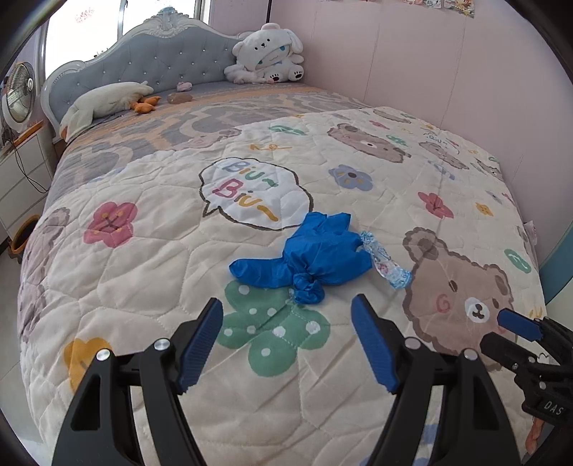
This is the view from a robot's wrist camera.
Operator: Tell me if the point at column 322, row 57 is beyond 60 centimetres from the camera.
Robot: yes
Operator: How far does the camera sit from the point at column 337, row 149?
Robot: 44.4 centimetres
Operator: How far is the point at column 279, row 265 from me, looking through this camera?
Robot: 21.0 centimetres
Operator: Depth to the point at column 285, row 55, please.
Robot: 134.1 centimetres
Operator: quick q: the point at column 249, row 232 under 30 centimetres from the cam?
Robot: yes
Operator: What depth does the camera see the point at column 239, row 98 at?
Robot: 95.1 centimetres
